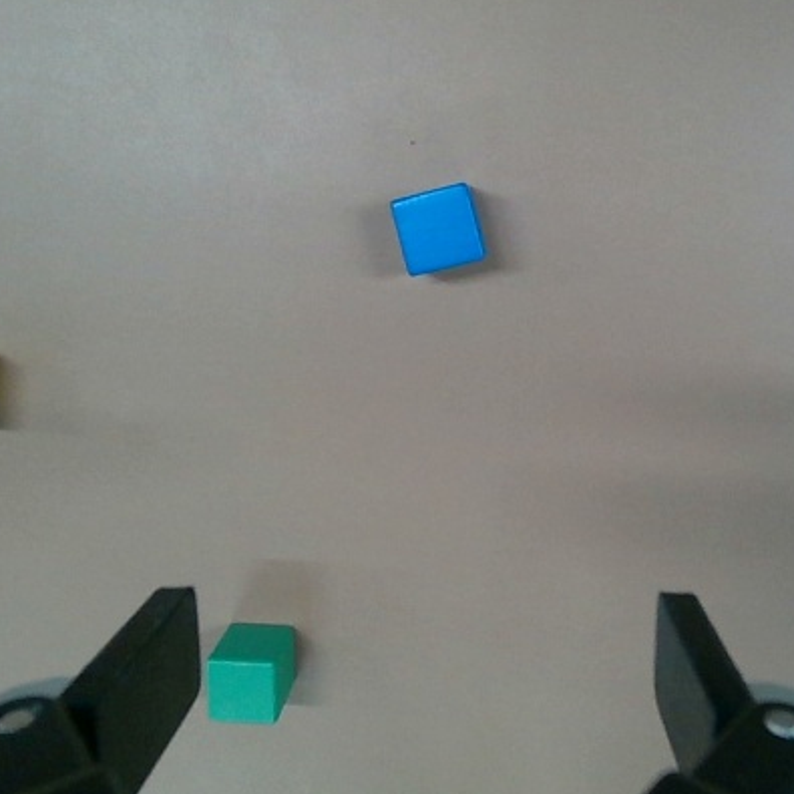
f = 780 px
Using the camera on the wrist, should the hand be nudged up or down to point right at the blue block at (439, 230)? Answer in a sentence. The answer is up.
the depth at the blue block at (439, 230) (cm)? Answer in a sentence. I'd say 48.9 cm.
